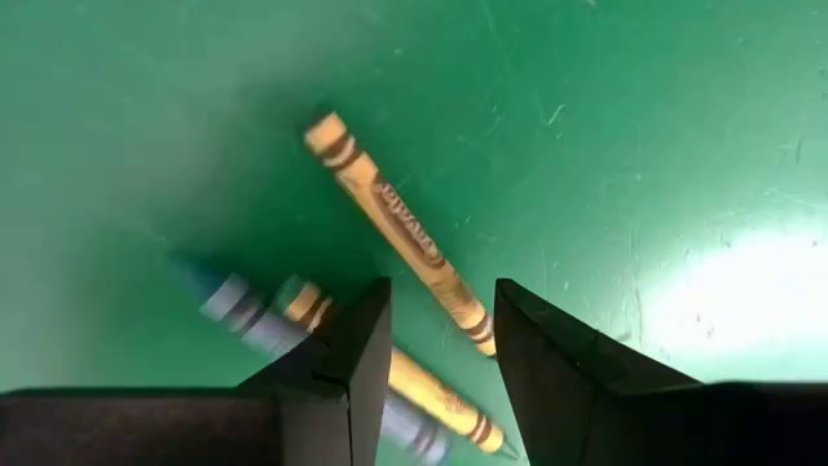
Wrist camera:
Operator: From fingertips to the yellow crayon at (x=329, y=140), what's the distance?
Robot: about 50 millimeters
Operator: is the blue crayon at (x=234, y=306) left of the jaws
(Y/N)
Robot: Y
